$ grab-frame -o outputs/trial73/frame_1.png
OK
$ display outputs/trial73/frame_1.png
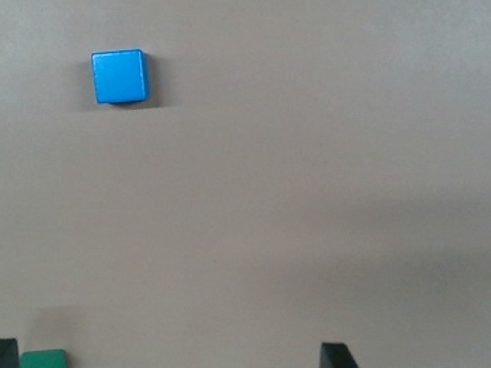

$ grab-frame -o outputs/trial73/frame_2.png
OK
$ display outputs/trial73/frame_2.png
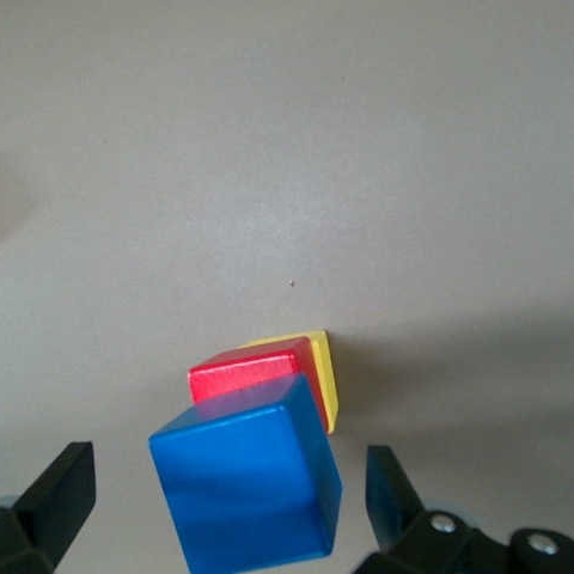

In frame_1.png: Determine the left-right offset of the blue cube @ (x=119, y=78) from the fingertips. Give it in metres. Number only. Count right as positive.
-0.074
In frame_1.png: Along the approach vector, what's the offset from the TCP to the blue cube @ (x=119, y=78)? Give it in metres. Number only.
0.359
